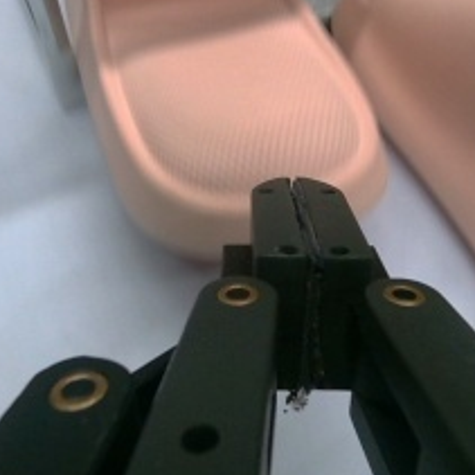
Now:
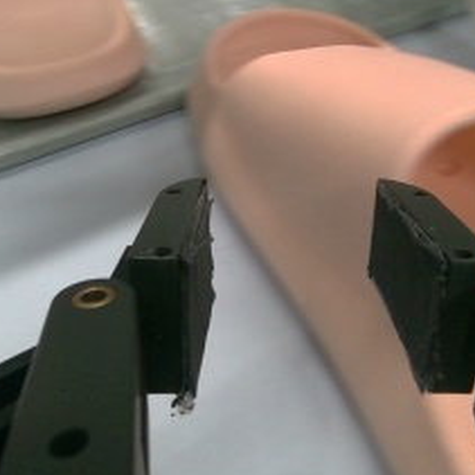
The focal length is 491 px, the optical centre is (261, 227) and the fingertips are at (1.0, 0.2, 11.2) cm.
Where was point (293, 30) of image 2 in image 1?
out of view
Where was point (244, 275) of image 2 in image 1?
[406, 200]
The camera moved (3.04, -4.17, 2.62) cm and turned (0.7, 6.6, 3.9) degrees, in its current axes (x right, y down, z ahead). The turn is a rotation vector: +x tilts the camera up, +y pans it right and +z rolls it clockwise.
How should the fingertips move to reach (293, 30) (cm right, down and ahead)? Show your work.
In image 1: out of view, so can't triangulate
Depth ≈ 21.0 cm
Right of the camera = (x − centre x) × depth / focal length = (293 − 261) × 21.0 / 491 = 1.4 cm
Down from the camera = (y − centre y) × depth / focal length = (30 − 227) × 21.0 / 491 = -8.4 cm
From the fingertips = (right, down, depth) − fingertips = (1.4, -8.4, 21.0) − (1.0, 0.2, 11.2) = (0.4, -8.6, 9.8) cm
Is that point where the fingertips would close? no
